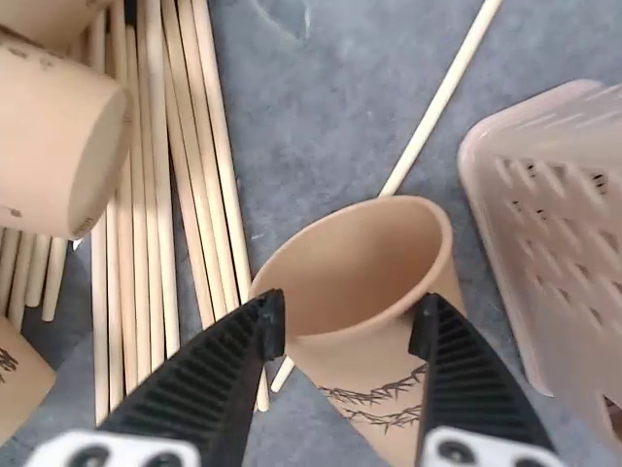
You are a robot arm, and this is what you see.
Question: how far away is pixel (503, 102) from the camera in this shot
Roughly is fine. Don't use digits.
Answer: one hundred ninety millimetres

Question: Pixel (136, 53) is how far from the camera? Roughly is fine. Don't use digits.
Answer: one hundred sixty-six millimetres

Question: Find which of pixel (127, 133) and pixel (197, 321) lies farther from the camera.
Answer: pixel (197, 321)

